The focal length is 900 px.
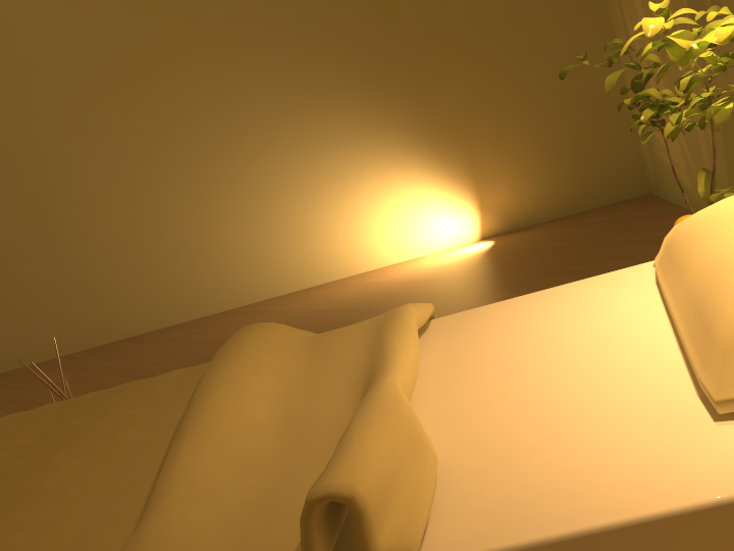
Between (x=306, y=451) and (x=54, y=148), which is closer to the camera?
(x=306, y=451)

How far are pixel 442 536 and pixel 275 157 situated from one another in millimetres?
3861

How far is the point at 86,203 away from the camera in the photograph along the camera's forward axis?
4.84 metres

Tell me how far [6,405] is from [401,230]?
216cm

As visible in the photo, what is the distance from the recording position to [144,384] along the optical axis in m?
2.00

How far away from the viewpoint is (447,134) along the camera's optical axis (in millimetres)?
4704

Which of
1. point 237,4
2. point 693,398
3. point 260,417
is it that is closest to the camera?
point 693,398

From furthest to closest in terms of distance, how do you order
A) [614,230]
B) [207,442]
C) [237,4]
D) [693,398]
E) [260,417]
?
[237,4]
[614,230]
[260,417]
[207,442]
[693,398]

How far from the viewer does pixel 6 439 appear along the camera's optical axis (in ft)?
6.15

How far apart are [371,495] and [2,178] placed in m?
4.40

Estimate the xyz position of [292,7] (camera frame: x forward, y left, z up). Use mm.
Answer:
(4599, 381, 1354)

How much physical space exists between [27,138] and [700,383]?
431 centimetres

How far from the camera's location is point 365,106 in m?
4.69

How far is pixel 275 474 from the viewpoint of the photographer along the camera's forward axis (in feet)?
4.17

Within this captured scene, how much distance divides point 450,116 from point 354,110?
49 cm

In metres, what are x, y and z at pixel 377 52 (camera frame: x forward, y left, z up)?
(4.63, -0.05, 1.13)

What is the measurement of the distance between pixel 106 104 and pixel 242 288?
121cm

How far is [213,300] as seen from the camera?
16.2 ft

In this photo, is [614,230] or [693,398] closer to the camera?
[693,398]

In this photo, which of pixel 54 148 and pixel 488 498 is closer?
pixel 488 498

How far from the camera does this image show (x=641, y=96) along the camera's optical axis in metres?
2.37

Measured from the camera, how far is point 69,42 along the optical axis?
4668mm

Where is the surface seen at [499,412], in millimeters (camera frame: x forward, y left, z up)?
(1369, -198, -207)
